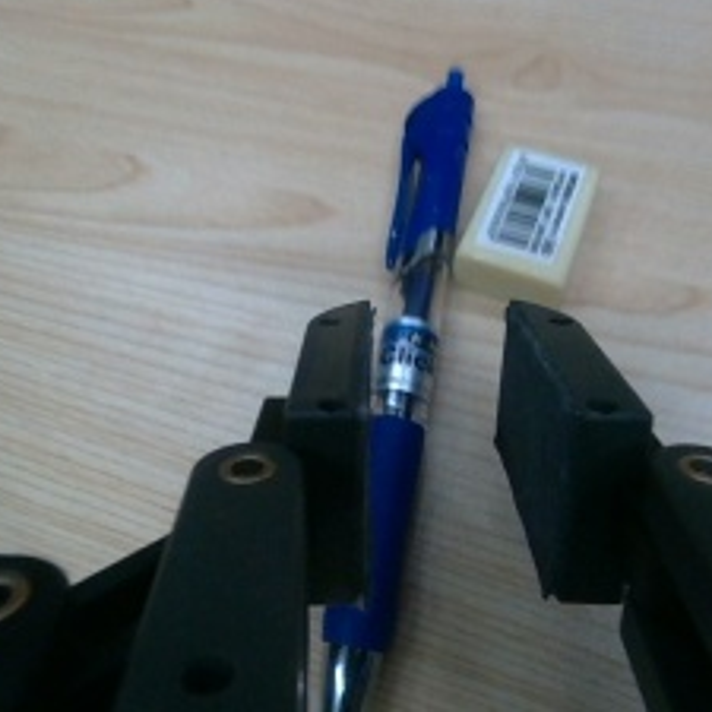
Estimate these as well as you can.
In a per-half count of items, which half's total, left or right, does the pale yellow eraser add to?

right

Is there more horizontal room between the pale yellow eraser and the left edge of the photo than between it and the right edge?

yes

